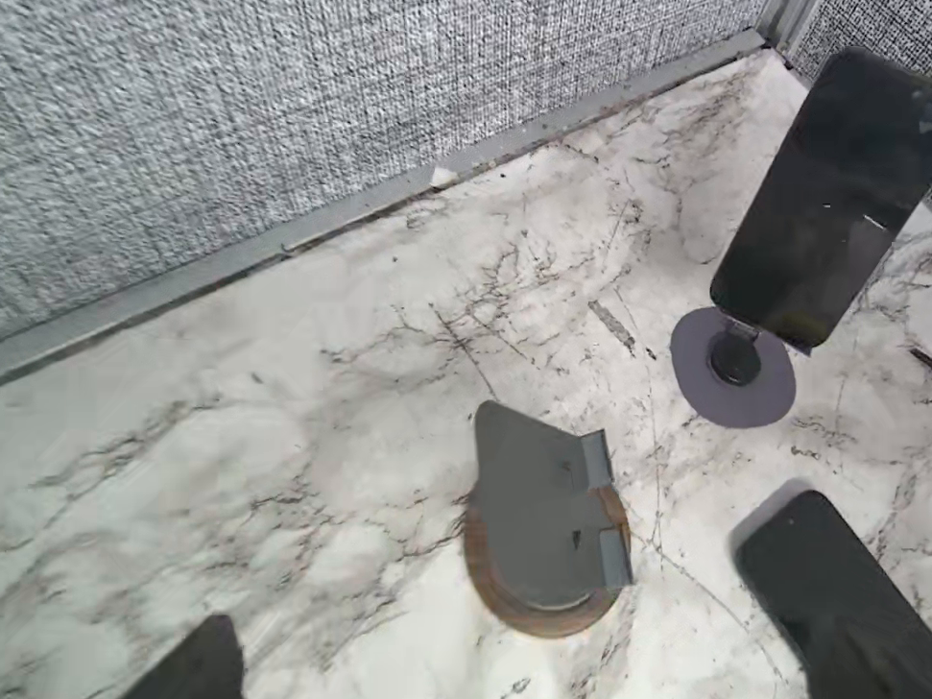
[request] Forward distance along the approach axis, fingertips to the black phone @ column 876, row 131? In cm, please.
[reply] about 25.0 cm
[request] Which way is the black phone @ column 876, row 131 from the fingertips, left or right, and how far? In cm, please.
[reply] right: 17.7 cm
